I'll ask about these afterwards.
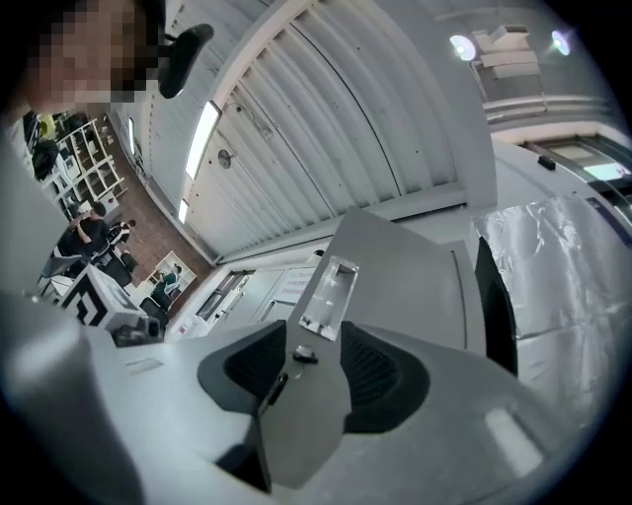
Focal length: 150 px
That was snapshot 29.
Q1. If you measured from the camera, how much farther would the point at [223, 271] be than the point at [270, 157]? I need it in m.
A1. The point at [223, 271] sits 2.38 m further back.

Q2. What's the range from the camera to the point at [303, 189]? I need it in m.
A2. 1.56 m, roughly.

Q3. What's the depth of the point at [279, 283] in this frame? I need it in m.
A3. Roughly 0.57 m.

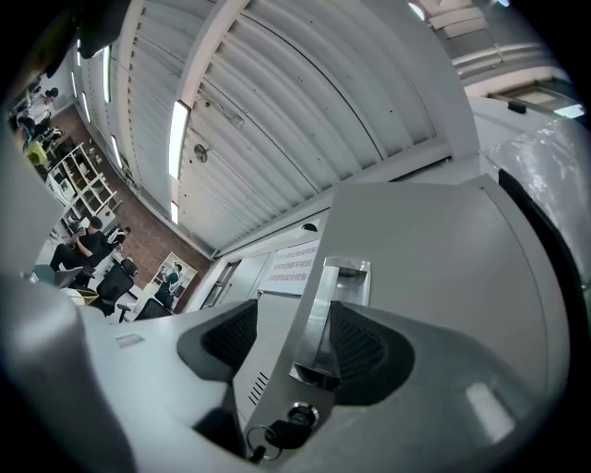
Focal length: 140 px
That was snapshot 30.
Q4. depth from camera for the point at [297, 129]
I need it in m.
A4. Close to 1.06 m.

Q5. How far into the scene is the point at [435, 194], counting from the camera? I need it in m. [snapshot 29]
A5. The depth is 0.92 m.

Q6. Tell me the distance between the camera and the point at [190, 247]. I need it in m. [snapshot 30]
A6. 4.08 m from the camera.

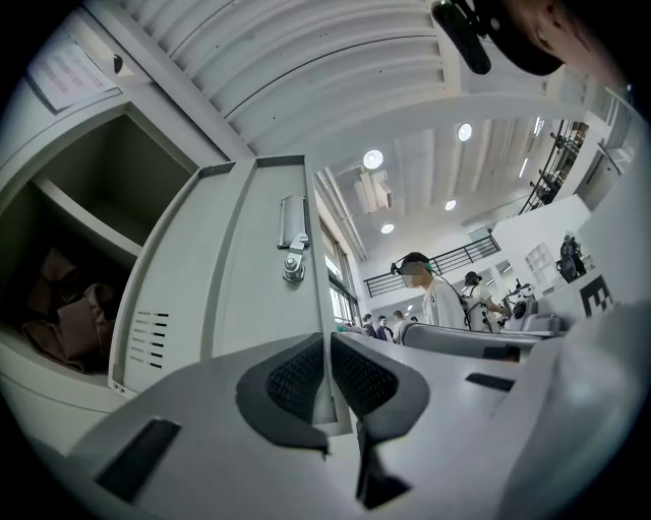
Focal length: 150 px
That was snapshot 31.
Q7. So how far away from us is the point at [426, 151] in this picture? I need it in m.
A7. It's about 3.05 m away.

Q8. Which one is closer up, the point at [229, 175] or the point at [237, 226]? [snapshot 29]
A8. The point at [229, 175] is nearer the lens.

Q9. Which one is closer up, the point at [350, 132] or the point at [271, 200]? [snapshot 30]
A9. The point at [350, 132] is closer to the camera.

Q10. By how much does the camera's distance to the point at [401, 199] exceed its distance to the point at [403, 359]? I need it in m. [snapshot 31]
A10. The gap is 4.25 m.

